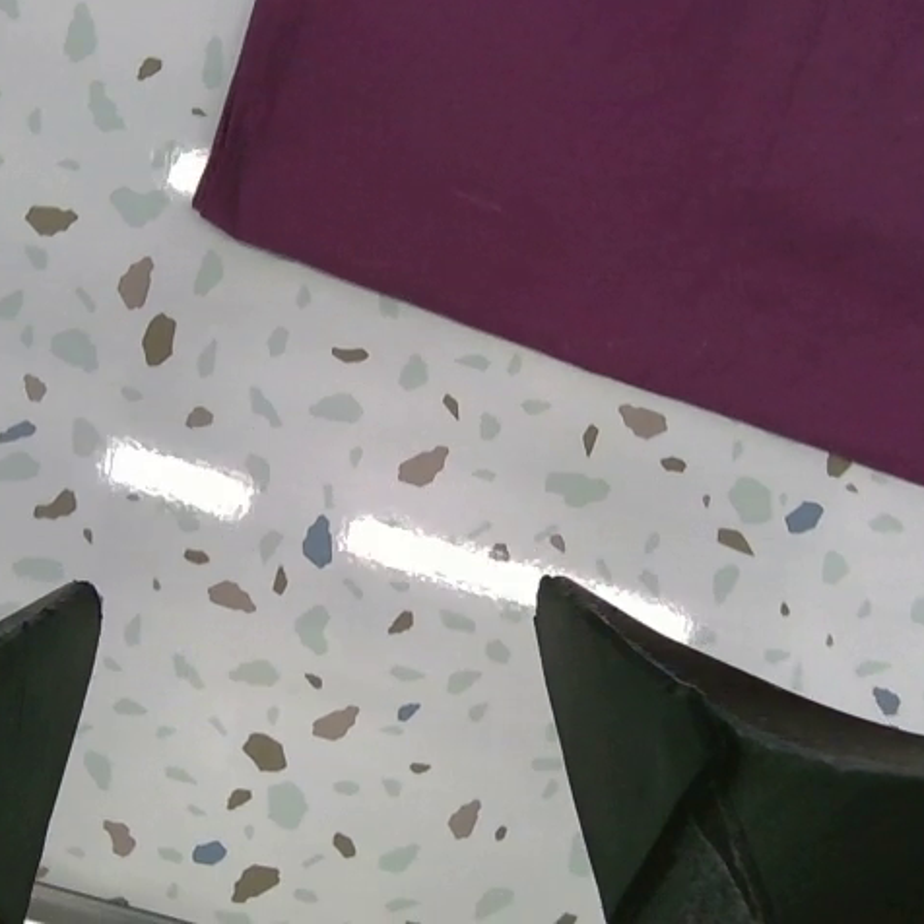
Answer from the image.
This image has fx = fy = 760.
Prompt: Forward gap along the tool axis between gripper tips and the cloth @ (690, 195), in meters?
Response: 0.180 meters

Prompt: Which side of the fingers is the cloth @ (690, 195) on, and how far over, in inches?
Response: Right by 5.2 inches

